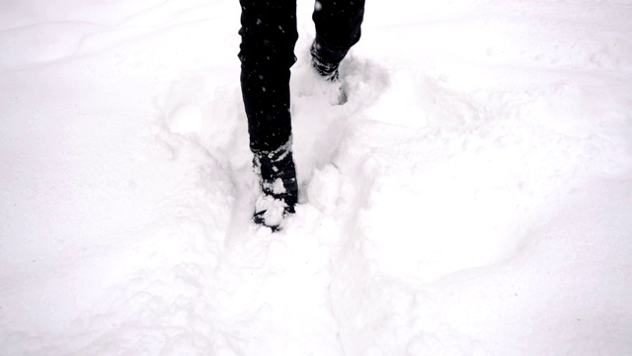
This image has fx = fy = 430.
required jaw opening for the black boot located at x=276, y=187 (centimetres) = 9
